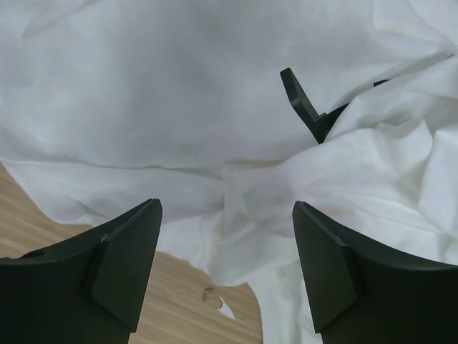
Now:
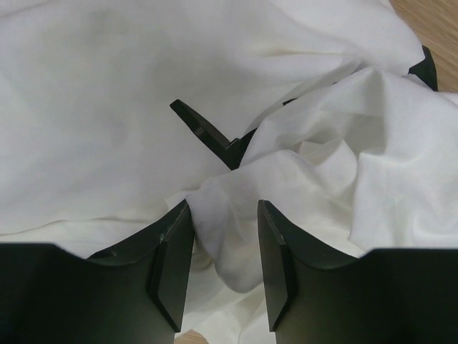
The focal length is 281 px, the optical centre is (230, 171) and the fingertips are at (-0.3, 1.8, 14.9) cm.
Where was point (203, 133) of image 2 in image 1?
[298, 104]
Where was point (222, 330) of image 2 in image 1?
[275, 290]
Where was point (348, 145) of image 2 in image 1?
[427, 124]
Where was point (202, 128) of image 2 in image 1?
[298, 99]
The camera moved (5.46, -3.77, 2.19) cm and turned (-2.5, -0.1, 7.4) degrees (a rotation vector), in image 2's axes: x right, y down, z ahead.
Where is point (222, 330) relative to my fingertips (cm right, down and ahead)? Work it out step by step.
Same point in image 1: (275, 290)
Lens distortion: small
With the camera's turn undone = (275, 290) rotated by (2.5, 0.1, -7.4) degrees = (289, 269)
Disparity in x = 289 - 222 = 67 px
Pixels from centre = 289 - 230 = 59 px
Depth = (focal length * move right - pixels from centre * move ahead) / disparity = (281 * 5.46 - 59 * 2.19) / 67 = (1534.26 - 129.21) / 67 = 1405.05 / 67 = 21.0 cm
Right of the camera = (x - centre x) * depth / focal length = (222 - 230) * 21.0 / 281 = -0.6 cm
Down from the camera = (y - centre y) * depth / focal length = (330 - 171) * 21.0 / 281 = 11.9 cm
From the fingertips = (right, down, depth) - fingertips = (-0.6, 11.9, 21.0) - (-0.3, 1.8, 14.9) = (-0.3, 10.1, 6.1) cm
If I closed now, would that point be between the fingertips? no
